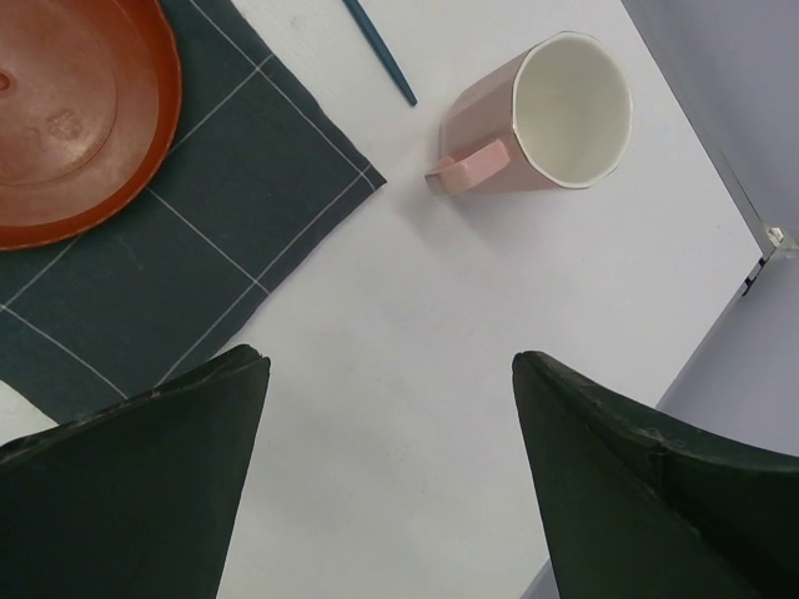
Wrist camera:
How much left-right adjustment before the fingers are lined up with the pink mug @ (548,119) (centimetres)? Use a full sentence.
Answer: Measured sideways from the fingers, the position of the pink mug @ (548,119) is 10.3 centimetres right.
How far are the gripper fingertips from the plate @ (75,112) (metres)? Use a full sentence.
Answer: Distance from the claw tips to the plate @ (75,112) is estimated at 0.237 metres.
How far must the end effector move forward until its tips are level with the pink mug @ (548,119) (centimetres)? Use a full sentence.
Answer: In the pointing direction, the distance still to close between the jaws and the pink mug @ (548,119) is 21.6 centimetres.
